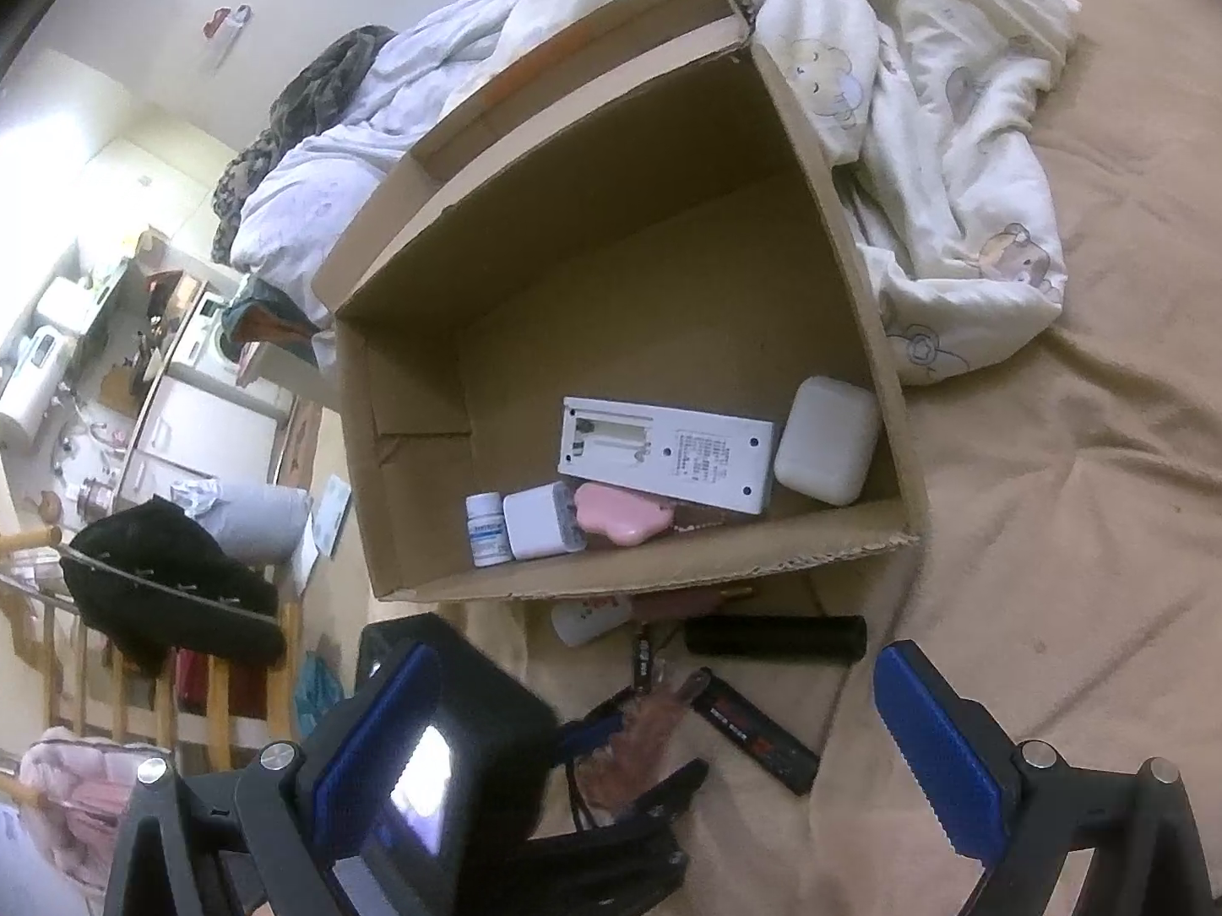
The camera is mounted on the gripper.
Which is nearer in depth, the cardboard box located at (665, 571) or the white adapter located at (543, 521)?
The cardboard box
Could you figure out which of the crumpled duvet located at (934, 165) and the pill bottle located at (488, 528) is farther away?
The pill bottle
Work out how far the cardboard box located at (665, 571) is from the white case located at (824, 439). (Unit: centimetres)
9.4 cm
open gripper how much for the white case located at (824, 439)? (Unit: centimetres)
4.2 cm
The white adapter located at (543, 521) and the crumpled duvet located at (934, 165): distance? (Unit: centimetres)
30.6 cm
